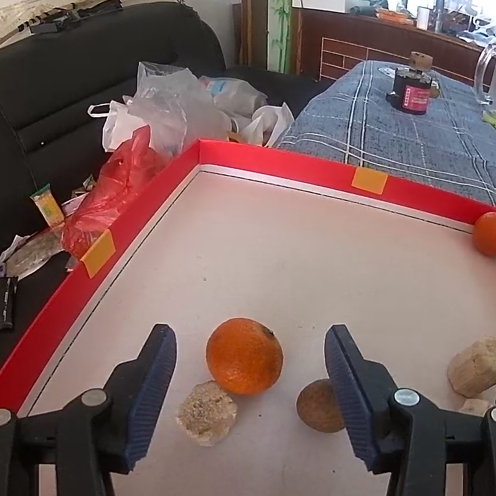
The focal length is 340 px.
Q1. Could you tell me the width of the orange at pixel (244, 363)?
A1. approx. 28 mm

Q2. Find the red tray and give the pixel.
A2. (282, 157)

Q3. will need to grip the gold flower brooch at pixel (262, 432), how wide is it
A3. not in this picture

